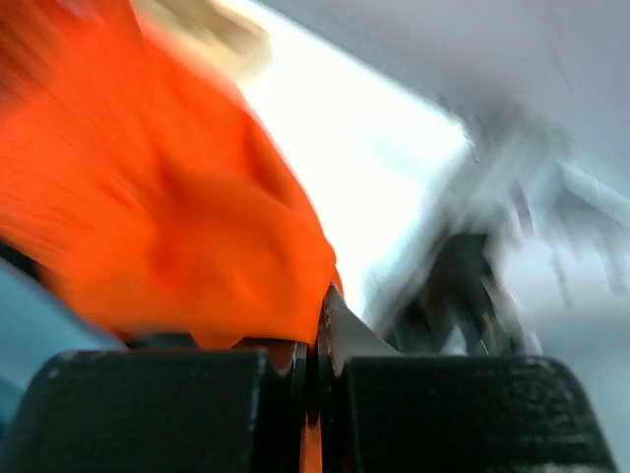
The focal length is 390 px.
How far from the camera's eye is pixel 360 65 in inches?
21.61

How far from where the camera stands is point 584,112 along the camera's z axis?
470mm

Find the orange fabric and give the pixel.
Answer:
(177, 197)

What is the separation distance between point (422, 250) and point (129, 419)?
421 mm

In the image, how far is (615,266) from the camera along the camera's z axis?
1.443 feet

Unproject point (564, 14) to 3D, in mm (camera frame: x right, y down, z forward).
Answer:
(264, -237, 405)

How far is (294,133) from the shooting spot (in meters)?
0.491

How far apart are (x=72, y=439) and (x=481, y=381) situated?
3.4 centimetres

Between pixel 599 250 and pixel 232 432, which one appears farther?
pixel 599 250

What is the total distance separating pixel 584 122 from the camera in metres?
0.478

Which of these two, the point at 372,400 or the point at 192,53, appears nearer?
the point at 372,400

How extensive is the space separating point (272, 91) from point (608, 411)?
0.527 metres

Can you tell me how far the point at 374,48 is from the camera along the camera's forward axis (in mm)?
557

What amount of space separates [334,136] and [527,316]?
30.7 centimetres

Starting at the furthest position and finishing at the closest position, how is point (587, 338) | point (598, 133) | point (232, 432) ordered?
point (598, 133), point (587, 338), point (232, 432)

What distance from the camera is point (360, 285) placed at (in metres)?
0.414

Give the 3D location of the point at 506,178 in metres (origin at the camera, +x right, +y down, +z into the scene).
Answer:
(0.234, -0.073, 0.474)

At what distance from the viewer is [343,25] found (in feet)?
1.867
